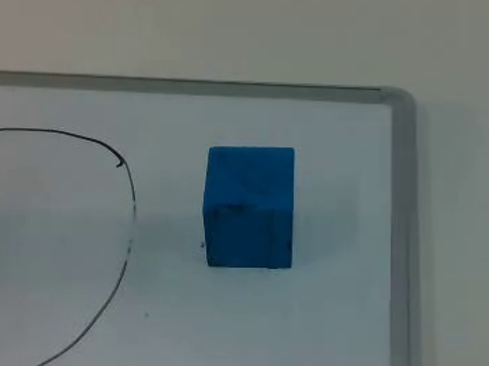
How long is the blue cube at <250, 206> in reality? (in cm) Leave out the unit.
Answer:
6.7
